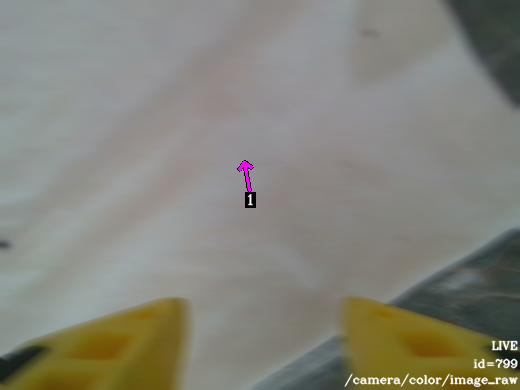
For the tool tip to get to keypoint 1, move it 8 mm left, 25 mm up and 56 mm forward.
